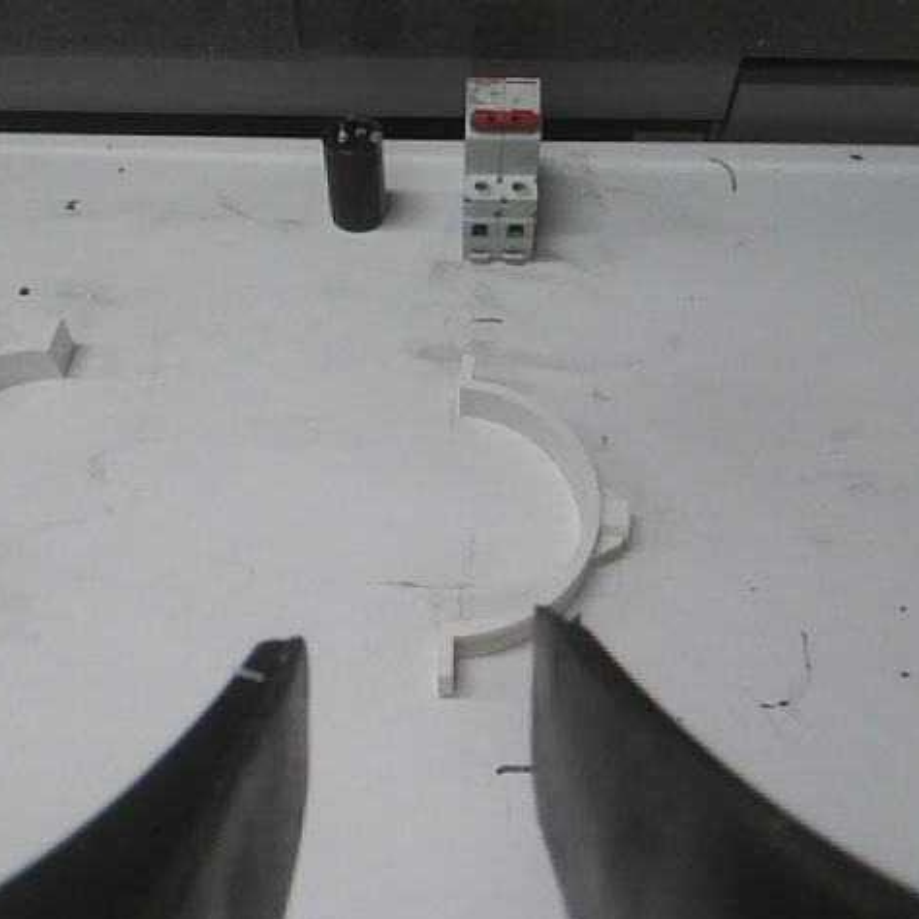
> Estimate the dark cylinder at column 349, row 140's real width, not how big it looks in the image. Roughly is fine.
1 inch
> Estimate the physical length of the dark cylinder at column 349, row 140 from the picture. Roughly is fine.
2 inches
